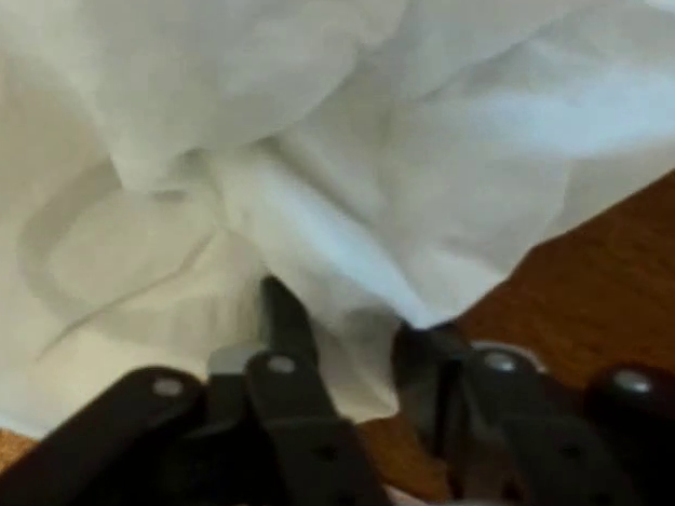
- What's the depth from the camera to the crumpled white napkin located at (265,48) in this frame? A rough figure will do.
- 14 cm or so.
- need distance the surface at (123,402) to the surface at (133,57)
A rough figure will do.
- ~6 cm
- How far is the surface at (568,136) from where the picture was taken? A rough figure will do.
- I'd say 15 cm.
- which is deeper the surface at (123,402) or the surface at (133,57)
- Probably the surface at (133,57).
